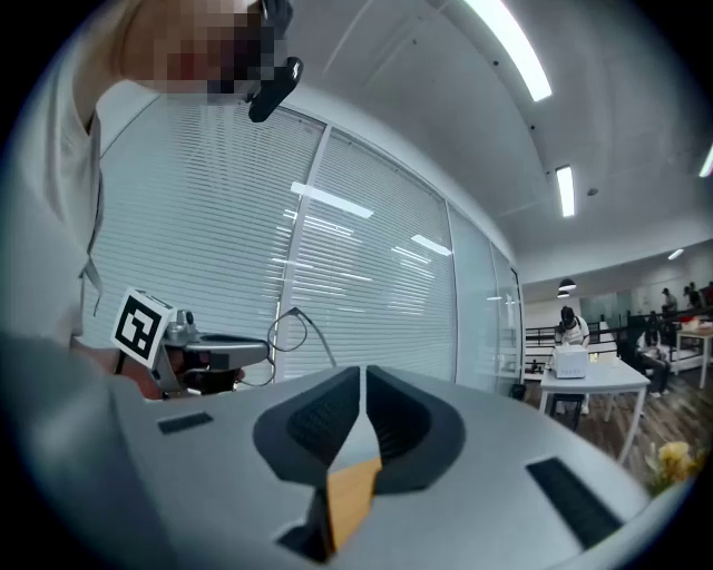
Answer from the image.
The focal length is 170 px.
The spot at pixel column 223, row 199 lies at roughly 0.48 m from the camera.
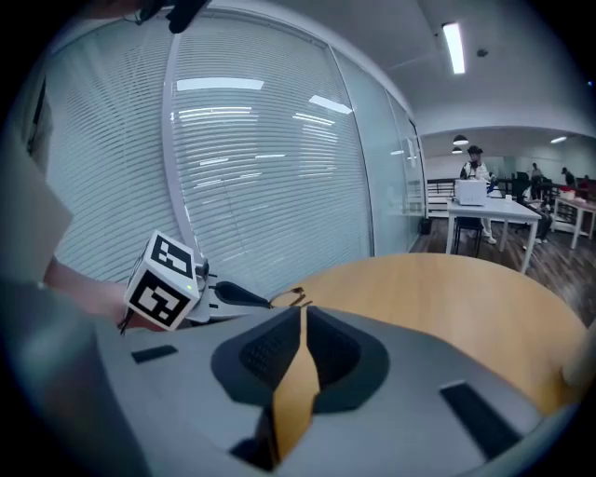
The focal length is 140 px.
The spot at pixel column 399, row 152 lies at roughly 1.42 m from the camera.
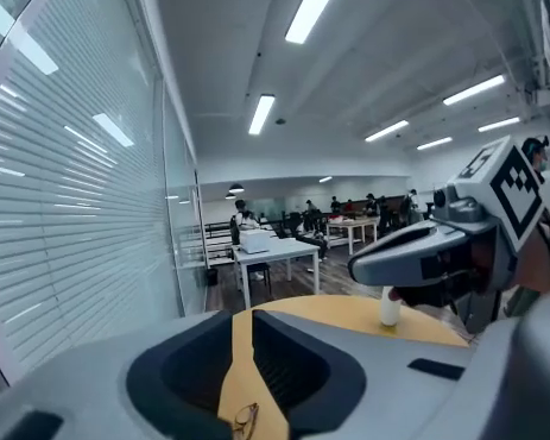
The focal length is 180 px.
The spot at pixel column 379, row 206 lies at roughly 5.50 m from the camera.
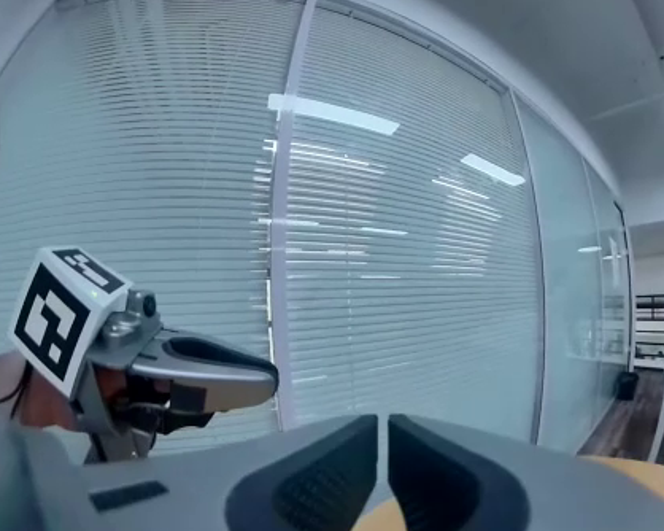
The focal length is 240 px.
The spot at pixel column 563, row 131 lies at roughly 1.21 m from the camera.
